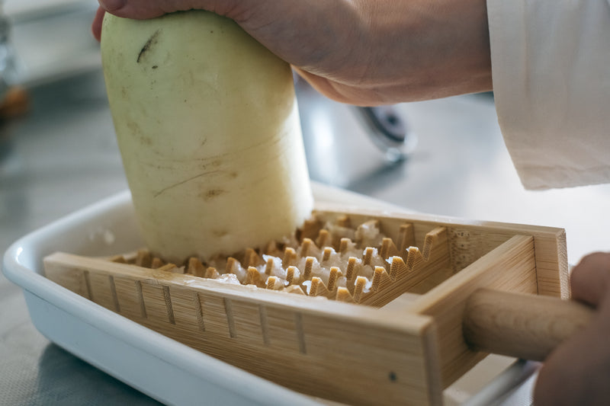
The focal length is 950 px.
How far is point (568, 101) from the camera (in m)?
0.408
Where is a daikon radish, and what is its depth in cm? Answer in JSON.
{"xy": [204, 134], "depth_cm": 41.3}
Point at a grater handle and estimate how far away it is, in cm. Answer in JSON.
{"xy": [520, 322], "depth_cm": 33.7}
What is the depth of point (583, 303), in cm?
33.4
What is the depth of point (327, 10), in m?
0.404
